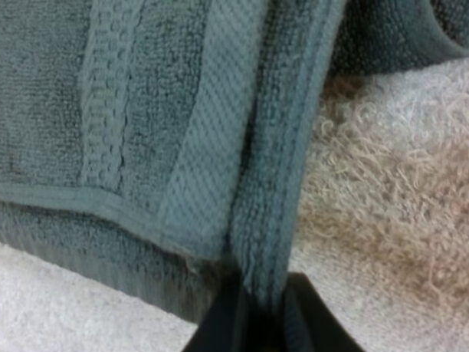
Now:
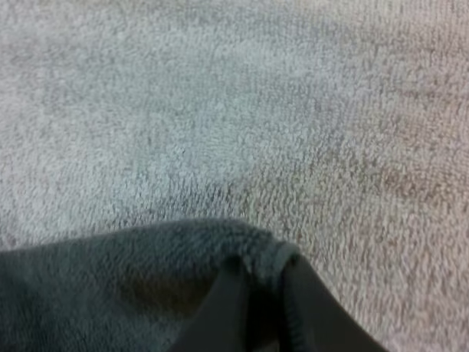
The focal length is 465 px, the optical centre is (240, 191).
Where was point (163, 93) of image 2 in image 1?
out of view
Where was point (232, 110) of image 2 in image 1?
out of view
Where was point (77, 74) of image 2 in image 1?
out of view
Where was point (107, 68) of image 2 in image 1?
out of view
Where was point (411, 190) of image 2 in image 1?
out of view
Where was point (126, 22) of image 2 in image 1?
out of view
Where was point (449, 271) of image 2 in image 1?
out of view
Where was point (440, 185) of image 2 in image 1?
out of view
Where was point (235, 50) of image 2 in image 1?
out of view
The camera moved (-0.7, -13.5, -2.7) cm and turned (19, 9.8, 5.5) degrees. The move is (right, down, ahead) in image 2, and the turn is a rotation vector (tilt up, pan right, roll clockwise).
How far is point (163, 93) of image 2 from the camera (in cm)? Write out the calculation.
In image 1: out of view, so can't triangulate
Depth by eye: about 21.8 cm
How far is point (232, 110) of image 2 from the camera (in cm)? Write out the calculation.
In image 1: out of view, so can't triangulate
Depth by eye: about 21.3 cm
